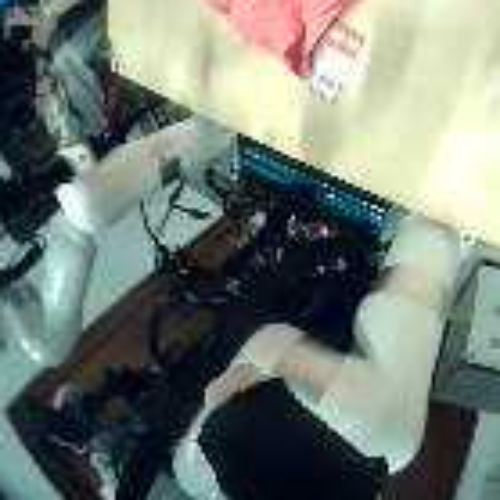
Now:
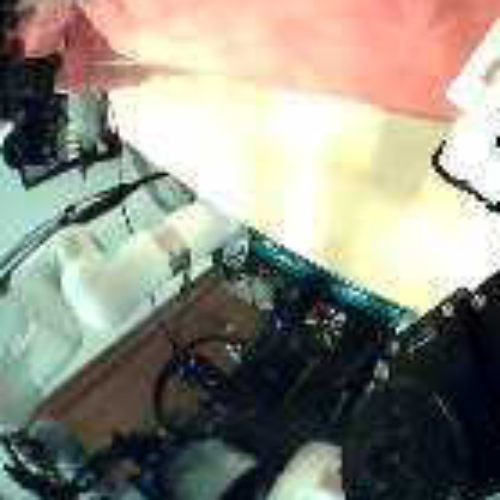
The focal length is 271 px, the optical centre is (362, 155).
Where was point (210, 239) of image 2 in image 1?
[201, 154]
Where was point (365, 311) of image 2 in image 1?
[353, 220]
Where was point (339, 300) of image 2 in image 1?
[329, 209]
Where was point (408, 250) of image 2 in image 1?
[379, 127]
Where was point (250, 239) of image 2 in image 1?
[240, 155]
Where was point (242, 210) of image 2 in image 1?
[230, 115]
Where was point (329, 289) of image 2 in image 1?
[314, 197]
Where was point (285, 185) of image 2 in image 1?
[267, 78]
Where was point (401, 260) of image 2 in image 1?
[373, 141]
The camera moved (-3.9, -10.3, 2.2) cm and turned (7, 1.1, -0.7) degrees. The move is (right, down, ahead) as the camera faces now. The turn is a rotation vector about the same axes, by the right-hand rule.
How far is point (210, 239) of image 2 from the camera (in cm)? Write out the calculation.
Same point in image 1: (201, 154)
Lens distortion: too large to triangulate
Depth ≈ 42.3 cm
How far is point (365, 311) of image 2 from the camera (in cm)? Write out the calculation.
Same point in image 1: (353, 220)
Lens distortion: too large to triangulate
Depth ≈ 43.2 cm
